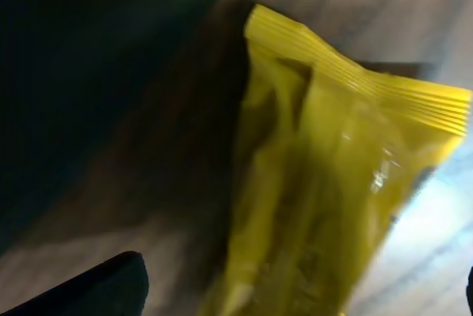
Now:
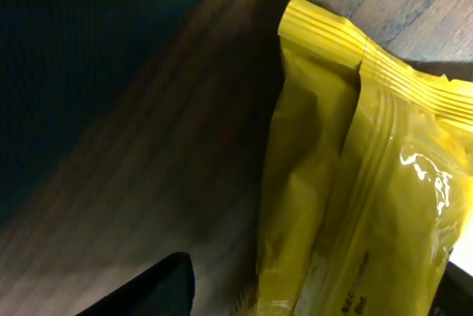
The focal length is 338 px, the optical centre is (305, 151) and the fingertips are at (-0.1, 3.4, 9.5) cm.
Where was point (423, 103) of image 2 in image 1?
[370, 95]
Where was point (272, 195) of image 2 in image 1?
[241, 171]
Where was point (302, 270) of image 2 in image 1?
[267, 237]
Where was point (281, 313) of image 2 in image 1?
[249, 276]
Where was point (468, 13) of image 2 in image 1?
[409, 22]
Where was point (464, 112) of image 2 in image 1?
[402, 102]
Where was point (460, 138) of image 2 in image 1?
[398, 123]
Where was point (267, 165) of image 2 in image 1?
[236, 148]
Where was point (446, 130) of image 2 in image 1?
[387, 117]
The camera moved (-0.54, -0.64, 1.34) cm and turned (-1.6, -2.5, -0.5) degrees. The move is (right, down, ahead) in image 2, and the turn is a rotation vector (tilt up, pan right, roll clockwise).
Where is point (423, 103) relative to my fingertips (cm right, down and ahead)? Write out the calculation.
In image 1: (370, 95)
Lens distortion: small
Without the rotation = (370, 95) rotated by (1.6, 2.5, 0.5) degrees = (386, 85)
Parallax in x = 386 - 423 = -37 px
Pixels from centre = 386 - 305 = 81 px
Depth = (focal length * move right - pixels from centre * move ahead) / parallax = (338 * (-0.54) - 81 * 1.34) / (-37) = (-182.52 - 108.54) / (-37) = -291.06 / (-37) = 7.9 cm
Right of the camera = (x - centre x) * depth / focal length = (423 - 305) * 7.9 / 338 = 2.8 cm
Down from the camera = (y - centre y) * depth / focal length = (103 - 151) * 7.9 / 338 = -1.1 cm
From the fingertips = (right, down, depth) - fingertips = (2.8, -1.1, 7.9) - (-0.1, 3.4, 9.5) = (2.9, -4.5, -1.6) cm
If I closed now, would that point be between the fingertips? no
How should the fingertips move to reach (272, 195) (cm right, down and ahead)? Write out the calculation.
In image 1: (241, 171)
Lens distortion: small
Without the rotation = (241, 171) rotated by (1.6, 2.5, 0.5) degrees = (256, 161)
Parallax in y = 161 - 195 = -34 px
Pixels from centre = 161 - 151 = 10 px
Depth = (focal length * move down - pixels from centre * move ahead) / parallax = (338 * (-0.64) - 10 * 1.34) / (-34) = (-216.32 - 13.4) / (-34) = -229.72 / (-34) = 6.8 cm
Right of the camera = (x - centre x) * depth / focal length = (272 - 305) * 6.8 / 338 = -0.7 cm
Down from the camera = (y - centre y) * depth / focal length = (195 - 151) * 6.8 / 338 = 0.9 cm
From the fingertips = (right, down, depth) - fingertips = (-0.7, 0.9, 6.8) - (-0.1, 3.4, 9.5) = (-0.6, -2.5, -2.7) cm
If I closed now, would that point be between the fingertips? no
